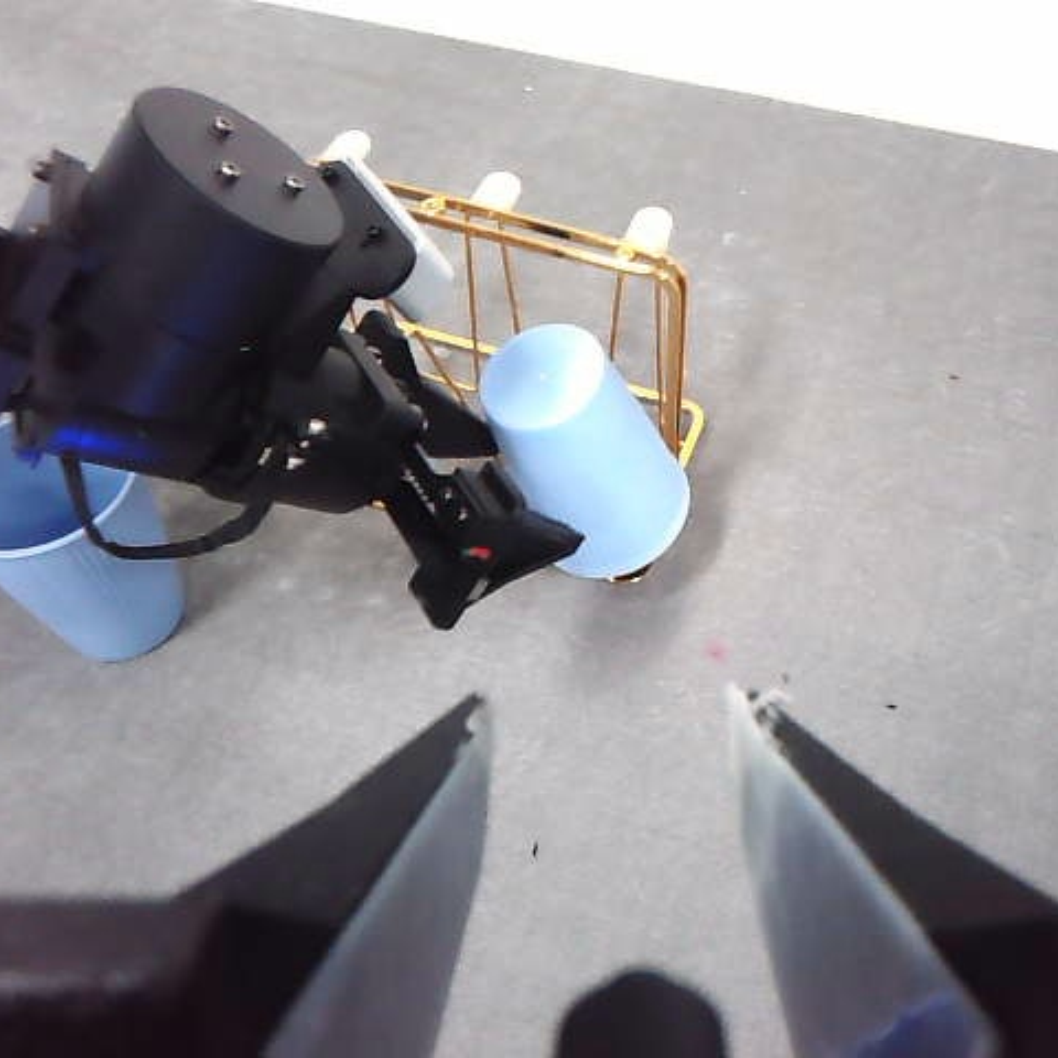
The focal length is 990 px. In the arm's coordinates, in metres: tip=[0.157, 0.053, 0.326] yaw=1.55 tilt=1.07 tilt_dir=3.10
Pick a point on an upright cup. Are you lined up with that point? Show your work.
Upright cup: at (51, 554)
Where the gripper would land if lowered straight down: below the picture
Offset right in the picture ≈ -0.219 m
Offset up in the picture ≈ 0.180 m
Picture right, in the arm's axes = (cos(yaw), sin(yaw)) = (cos(1.55), sin(1.55)) = (0.021, 1.000)
Picture up, in the arm's axes = (-sin(yaw), cos(yaw)) = (-1.000, 0.021)
Move = offset right × picture right + offset up × picture up = -0.219 × (0.021, 1.000) + 0.180 × (-1.000, 0.021) = (-0.185, -0.215) m
New position = tip + move = (0.157, 0.053) + (-0.185, -0.215) = (-0.028, -0.162) m
Distance to move = √((-0.185)² + (-0.215)²) = 0.284 m
Lined up (within 0.02 m)? 0.284 ≥ 0.02, so no
